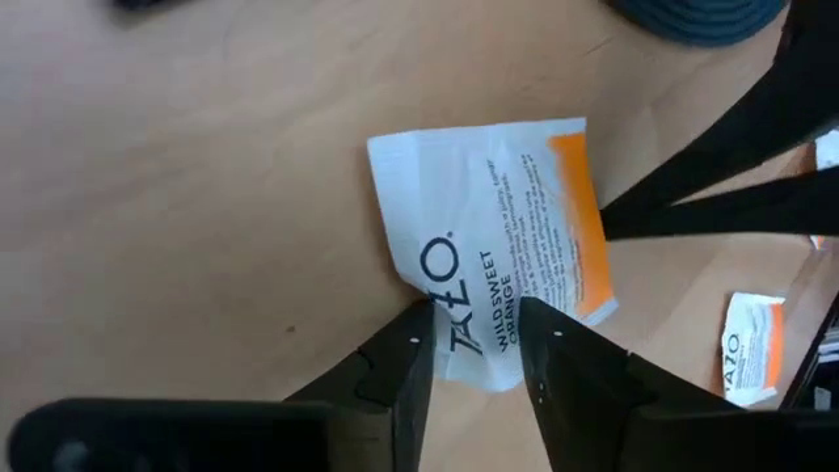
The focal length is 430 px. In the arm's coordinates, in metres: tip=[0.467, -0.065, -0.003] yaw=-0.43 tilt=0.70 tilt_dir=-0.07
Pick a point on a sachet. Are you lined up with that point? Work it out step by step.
Sachet: pixel (498, 249)
Spot straight below the gripper: (462, 314)
Offset right in the image ≈ -0.001 m
Offset up in the image ≈ 0.018 m
Image right, in the arm's axes = (cos(yaw), sin(yaw)) = (cos(-0.43), sin(-0.43)) = (0.909, -0.417)
Image up, in the arm's axes = (-sin(yaw), cos(yaw)) = (0.417, 0.909)
Move = offset right × image right + offset up × image up = -0.001 × (0.909, -0.417) + 0.018 × (0.417, 0.909) = (0.007, 0.017) m
Target = tip + move = (0.467, -0.065) + (0.007, 0.017) = (0.474, -0.048) m
Distance to move = √(0.007² + 0.017²) = 0.018 m
Lined up (within 0.02 m)? 0.018 < 0.02, so yes
